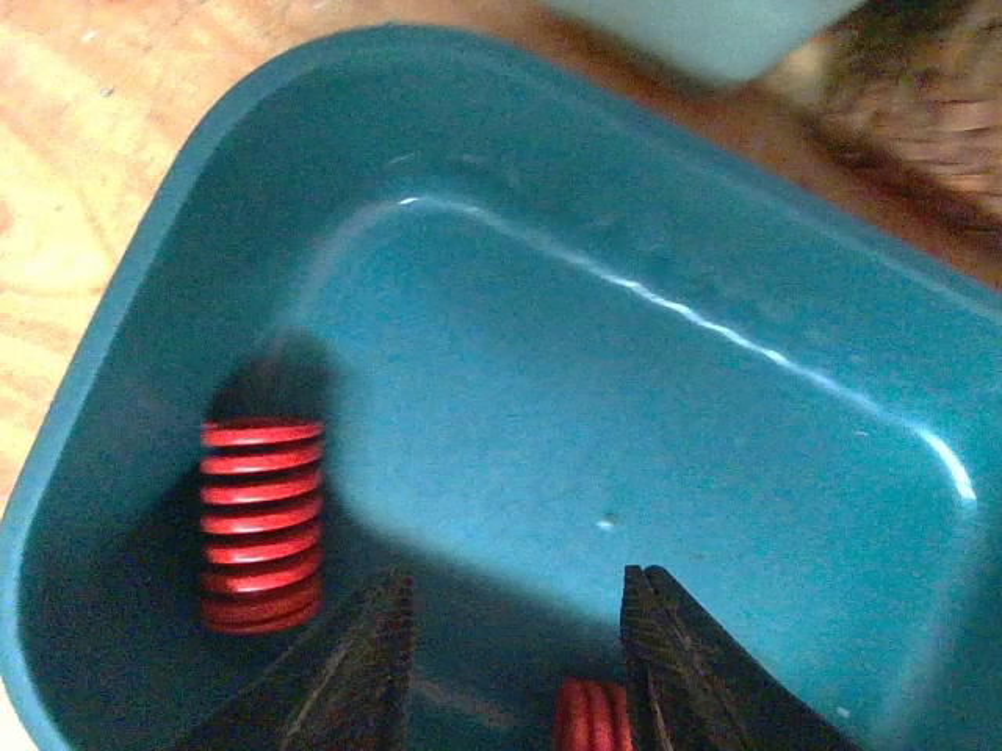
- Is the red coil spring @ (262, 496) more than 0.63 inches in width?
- Yes.
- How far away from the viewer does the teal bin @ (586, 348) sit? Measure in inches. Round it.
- Approximately 7 inches.
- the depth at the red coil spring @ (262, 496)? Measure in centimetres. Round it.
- Approximately 15 centimetres.
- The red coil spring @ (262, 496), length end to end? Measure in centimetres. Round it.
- Approximately 5 centimetres.
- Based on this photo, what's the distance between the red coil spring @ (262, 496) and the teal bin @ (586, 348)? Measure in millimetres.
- Approximately 96 millimetres.
